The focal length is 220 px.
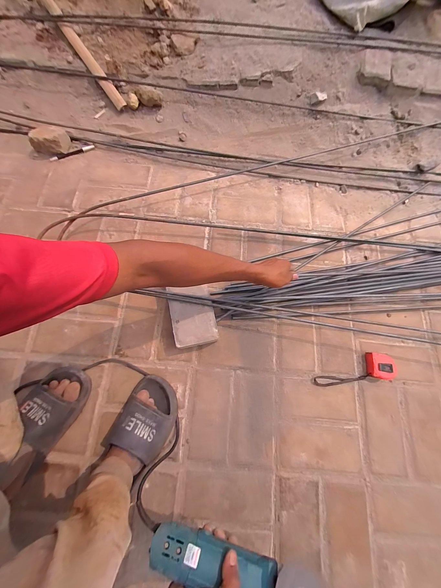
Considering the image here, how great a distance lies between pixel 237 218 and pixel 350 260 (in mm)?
364

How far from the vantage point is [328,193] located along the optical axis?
28.64 inches

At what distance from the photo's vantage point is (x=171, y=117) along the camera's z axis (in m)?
0.773

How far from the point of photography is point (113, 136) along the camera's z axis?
29.27 inches

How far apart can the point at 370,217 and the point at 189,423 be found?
0.801 m

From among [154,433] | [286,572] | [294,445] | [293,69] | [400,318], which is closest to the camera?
[286,572]

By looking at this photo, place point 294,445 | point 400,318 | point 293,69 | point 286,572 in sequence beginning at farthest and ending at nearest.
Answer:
point 293,69 > point 400,318 > point 294,445 > point 286,572

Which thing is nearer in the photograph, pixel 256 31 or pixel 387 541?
pixel 387 541

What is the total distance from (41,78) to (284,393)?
1302 millimetres

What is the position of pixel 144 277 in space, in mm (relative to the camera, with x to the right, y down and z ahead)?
(-109, -23, 312)

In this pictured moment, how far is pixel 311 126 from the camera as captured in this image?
786mm

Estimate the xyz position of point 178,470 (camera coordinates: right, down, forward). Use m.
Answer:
(-0.093, 0.390, 0.484)

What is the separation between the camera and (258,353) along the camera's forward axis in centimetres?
56.5

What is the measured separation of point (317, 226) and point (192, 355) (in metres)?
0.540

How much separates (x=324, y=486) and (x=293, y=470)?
0.072 m

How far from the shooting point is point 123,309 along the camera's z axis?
0.590m

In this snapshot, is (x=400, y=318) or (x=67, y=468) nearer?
(x=67, y=468)

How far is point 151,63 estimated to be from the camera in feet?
2.526

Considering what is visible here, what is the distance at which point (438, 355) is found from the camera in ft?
1.921

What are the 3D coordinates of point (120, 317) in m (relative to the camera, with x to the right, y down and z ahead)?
(-0.266, 0.063, 0.584)

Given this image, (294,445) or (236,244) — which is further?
(236,244)

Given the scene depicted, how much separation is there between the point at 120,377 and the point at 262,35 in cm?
119.8

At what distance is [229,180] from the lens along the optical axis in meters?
0.727
